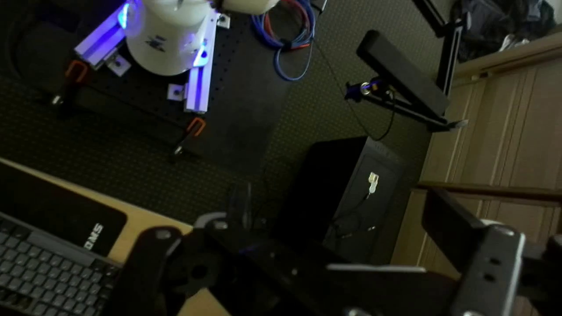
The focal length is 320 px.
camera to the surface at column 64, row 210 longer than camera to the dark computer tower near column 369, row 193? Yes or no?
No.
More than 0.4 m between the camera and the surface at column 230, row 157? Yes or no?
Yes.
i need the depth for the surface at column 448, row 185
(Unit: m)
Approximately 1.74 m.
